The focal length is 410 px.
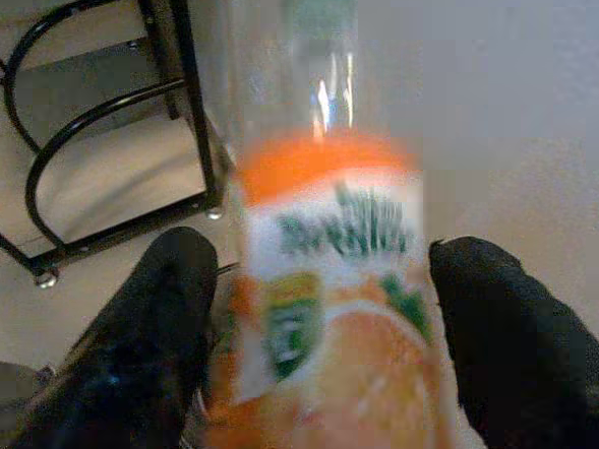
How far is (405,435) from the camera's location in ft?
0.249

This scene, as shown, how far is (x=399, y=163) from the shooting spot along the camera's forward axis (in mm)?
94

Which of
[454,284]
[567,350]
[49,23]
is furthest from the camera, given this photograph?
[49,23]

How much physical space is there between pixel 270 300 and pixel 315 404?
2.1cm

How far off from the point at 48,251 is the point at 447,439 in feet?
2.630

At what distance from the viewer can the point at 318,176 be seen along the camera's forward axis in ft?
0.289

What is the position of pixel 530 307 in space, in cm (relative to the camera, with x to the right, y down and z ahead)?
(3.9, 1.4, 6.9)

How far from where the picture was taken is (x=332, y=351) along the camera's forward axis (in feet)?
0.259

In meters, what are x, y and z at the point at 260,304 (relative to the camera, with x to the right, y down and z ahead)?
(-0.008, 0.016, 0.085)

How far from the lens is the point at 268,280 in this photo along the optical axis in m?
0.086

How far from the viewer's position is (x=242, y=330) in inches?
3.31

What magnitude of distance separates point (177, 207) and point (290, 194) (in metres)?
0.743

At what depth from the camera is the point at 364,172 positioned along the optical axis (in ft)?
0.291

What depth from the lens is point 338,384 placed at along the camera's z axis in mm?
77

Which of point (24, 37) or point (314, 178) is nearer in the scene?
point (314, 178)

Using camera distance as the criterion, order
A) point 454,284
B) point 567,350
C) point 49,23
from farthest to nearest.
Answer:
1. point 49,23
2. point 454,284
3. point 567,350

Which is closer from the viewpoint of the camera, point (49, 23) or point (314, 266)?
point (314, 266)

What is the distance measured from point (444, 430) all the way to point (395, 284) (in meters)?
0.029

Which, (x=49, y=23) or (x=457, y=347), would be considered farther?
(x=49, y=23)

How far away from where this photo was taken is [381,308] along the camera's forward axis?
0.273 ft

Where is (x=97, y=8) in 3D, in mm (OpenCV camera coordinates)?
(-288, -308, 572)

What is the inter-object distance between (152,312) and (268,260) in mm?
28

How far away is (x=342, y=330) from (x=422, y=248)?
0.027 metres
